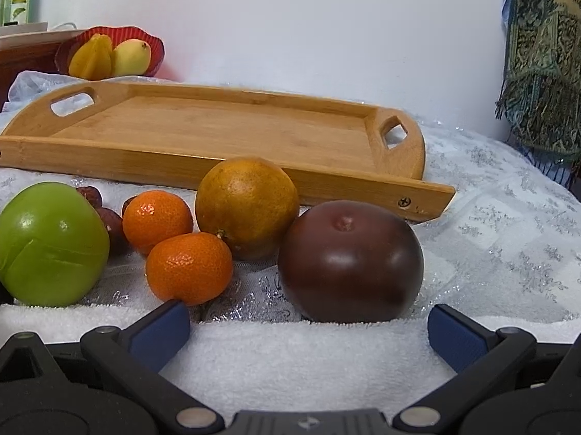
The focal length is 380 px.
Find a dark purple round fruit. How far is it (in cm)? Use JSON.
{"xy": [350, 261], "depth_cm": 15.0}
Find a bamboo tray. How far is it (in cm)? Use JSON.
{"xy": [212, 130], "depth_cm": 34.3}
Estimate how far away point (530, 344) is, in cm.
7.7
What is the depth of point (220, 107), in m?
0.430
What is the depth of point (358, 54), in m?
0.733
